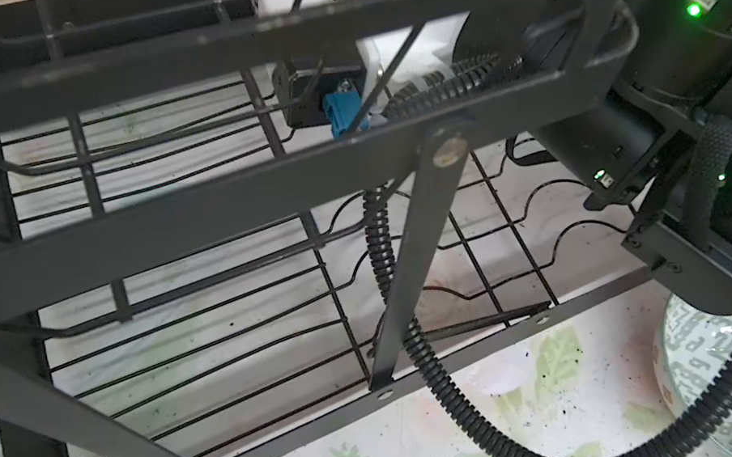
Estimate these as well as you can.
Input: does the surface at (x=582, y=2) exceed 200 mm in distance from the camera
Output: no
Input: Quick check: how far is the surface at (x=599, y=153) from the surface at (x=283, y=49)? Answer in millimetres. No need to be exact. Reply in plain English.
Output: Estimated: 174 mm.
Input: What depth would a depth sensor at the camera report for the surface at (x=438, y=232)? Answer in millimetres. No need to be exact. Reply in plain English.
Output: I'd say 147 mm.
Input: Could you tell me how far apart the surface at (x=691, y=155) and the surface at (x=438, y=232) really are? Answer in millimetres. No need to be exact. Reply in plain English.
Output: approx 135 mm
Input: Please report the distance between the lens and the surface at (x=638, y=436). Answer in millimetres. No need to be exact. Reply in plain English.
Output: Close to 321 mm.
